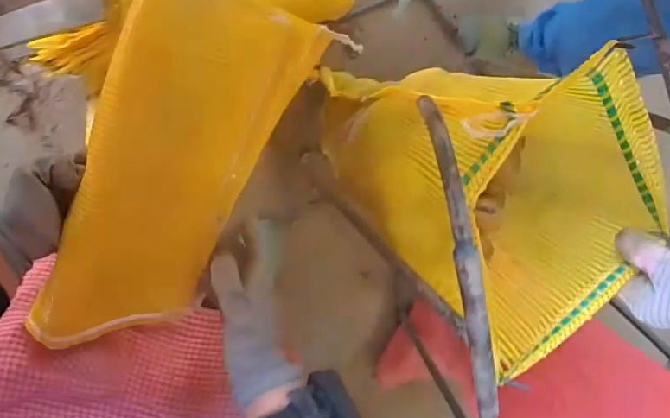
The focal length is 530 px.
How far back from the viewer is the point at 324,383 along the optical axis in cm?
48.7

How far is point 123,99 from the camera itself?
37.0 centimetres

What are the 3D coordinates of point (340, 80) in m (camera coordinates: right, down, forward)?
(0.012, -0.226, 0.923)

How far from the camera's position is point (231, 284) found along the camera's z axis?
0.441 m

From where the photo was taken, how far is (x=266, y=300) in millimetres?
490

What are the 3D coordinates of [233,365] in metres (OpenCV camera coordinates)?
(-0.084, 0.141, 0.450)

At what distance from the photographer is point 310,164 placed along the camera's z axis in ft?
3.288

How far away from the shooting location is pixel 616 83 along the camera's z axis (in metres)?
0.371

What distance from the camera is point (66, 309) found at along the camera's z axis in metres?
0.436

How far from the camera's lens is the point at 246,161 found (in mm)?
467

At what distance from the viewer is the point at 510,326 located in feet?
1.499
